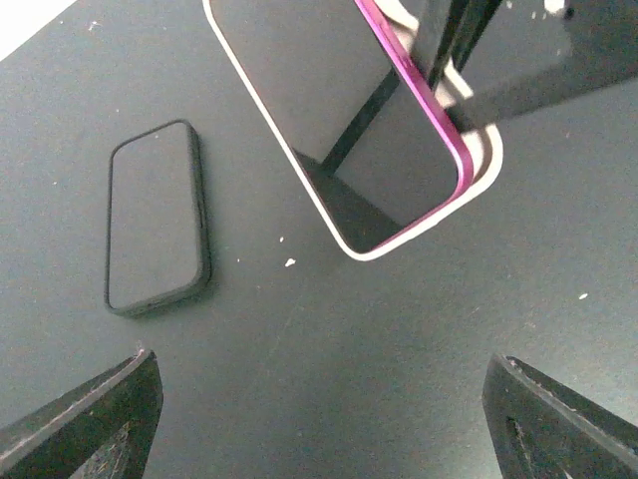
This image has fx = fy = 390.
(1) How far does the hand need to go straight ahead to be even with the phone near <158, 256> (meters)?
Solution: 0.160 meters.
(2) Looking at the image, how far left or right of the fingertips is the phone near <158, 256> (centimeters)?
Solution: Left: 11.2 centimeters.
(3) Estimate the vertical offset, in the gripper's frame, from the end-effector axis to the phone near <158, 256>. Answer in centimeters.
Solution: Down: 5.2 centimeters.
